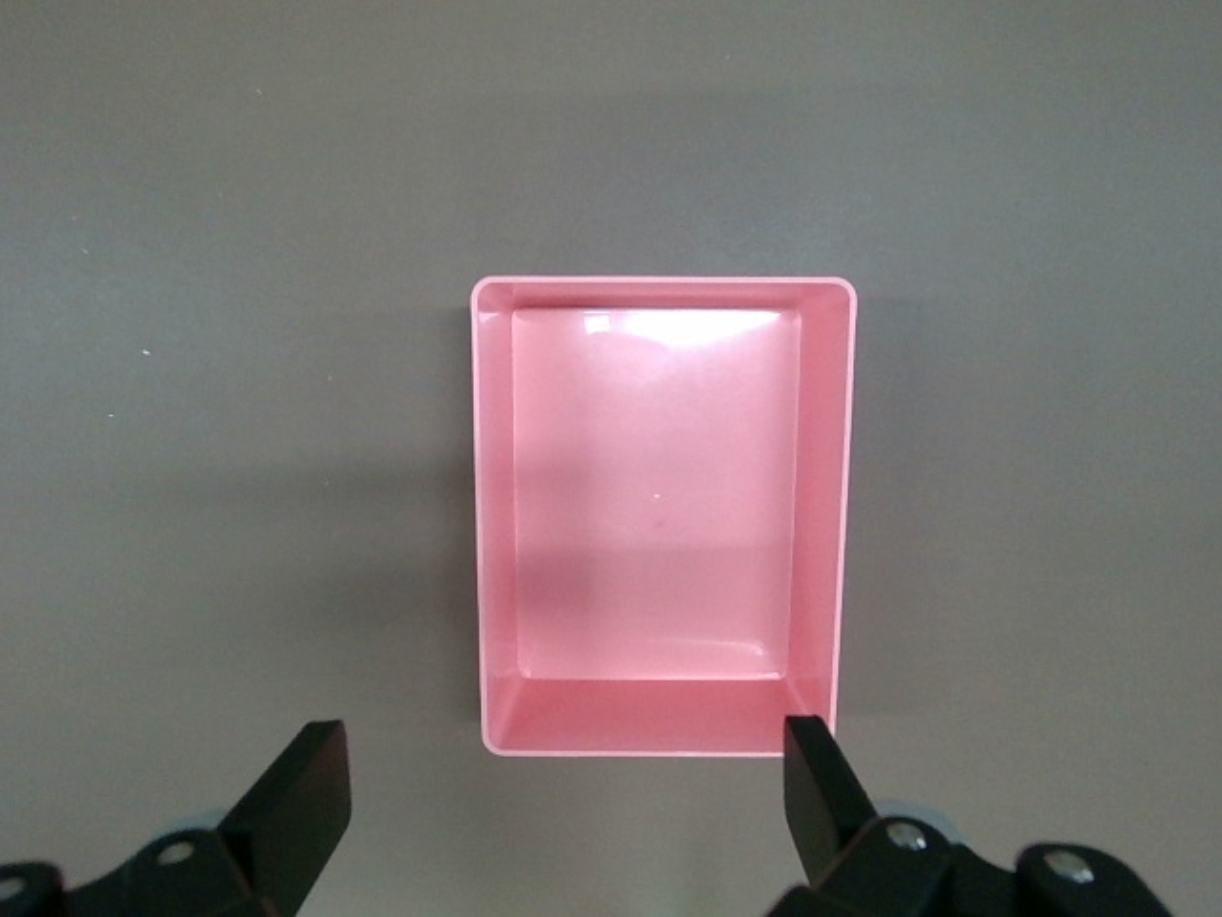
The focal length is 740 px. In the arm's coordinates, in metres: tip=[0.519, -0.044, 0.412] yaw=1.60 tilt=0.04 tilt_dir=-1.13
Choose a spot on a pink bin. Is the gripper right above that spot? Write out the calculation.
Pink bin: pixel (663, 415)
Going straight down, the gripper lands at: (613, 469)
Offset right in the picture ≈ 0.038 m
Offset up in the picture ≈ 0.042 m
Picture right, in the arm's axes = (cos(yaw), sin(yaw)) = (cos(1.60), sin(1.60)) = (-0.029, 1.000)
Picture up, in the arm's axes = (-sin(yaw), cos(yaw)) = (-1.000, -0.029)
Move = offset right × picture right + offset up × picture up = 0.038 × (-0.029, 1.000) + 0.042 × (-1.000, -0.029) = (-0.043, 0.037) m
Goal = tip + move = (0.519, -0.044) + (-0.043, 0.037) = (0.476, -0.007) m
Length of the move = √((-0.043)² + 0.037²) = 0.057 m
Lined up (within 0.02 m)? 0.057 ≥ 0.02, so no
